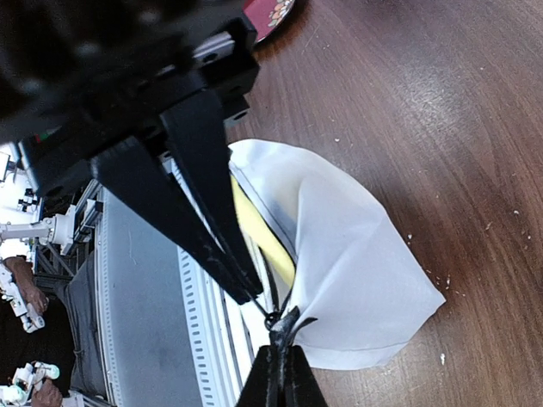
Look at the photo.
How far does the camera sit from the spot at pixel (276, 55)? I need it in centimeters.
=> 37.7 cm
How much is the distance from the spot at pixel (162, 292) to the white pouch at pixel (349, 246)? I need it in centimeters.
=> 40.3 cm
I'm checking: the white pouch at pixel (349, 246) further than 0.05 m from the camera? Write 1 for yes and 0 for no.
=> 1
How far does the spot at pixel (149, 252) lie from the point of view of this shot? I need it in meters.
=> 0.488 m
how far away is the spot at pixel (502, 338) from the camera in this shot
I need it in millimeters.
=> 152 mm
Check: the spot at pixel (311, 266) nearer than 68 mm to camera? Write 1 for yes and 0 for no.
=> 0
